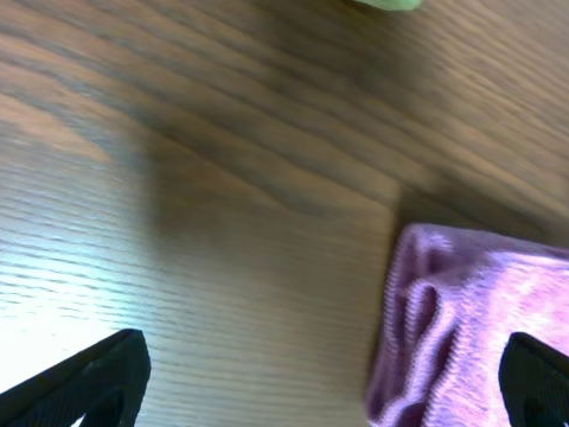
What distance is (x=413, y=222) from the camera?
204mm

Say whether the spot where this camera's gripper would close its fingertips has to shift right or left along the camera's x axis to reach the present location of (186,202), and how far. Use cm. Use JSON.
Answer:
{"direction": "left", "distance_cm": 5.0}

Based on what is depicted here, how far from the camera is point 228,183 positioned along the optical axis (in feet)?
0.57

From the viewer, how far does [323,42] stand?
0.590 ft

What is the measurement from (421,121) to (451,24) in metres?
0.06

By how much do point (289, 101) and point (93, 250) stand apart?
0.10m

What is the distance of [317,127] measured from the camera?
0.18m

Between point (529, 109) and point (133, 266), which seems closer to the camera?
point (133, 266)

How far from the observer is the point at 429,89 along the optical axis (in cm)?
19.8

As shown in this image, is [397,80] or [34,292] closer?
[34,292]

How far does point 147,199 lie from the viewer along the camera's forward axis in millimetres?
167

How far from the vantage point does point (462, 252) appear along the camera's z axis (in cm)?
16.2

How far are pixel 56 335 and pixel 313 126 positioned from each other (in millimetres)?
140

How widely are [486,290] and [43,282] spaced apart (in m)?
0.18

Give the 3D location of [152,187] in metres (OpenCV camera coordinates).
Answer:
(-0.055, -0.011, 0.167)

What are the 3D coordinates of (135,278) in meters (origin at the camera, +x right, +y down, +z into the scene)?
(-0.062, 0.027, 0.169)

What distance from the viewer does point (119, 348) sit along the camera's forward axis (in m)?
0.09

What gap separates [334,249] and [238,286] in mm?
50

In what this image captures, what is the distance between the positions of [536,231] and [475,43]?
0.400 ft

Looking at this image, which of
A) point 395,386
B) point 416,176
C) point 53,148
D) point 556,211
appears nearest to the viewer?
point 53,148

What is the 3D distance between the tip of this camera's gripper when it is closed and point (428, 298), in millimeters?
86

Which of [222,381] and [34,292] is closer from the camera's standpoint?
[34,292]

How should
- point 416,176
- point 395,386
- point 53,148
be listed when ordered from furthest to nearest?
point 416,176, point 395,386, point 53,148

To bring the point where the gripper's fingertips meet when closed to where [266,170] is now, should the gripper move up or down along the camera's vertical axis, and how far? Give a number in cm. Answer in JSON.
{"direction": "up", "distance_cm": 5.4}

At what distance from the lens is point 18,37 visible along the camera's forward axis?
150 millimetres

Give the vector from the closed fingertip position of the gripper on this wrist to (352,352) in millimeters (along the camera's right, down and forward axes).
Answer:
(28, 40, 107)

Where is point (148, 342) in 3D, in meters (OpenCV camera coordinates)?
(-0.059, 0.056, 0.173)
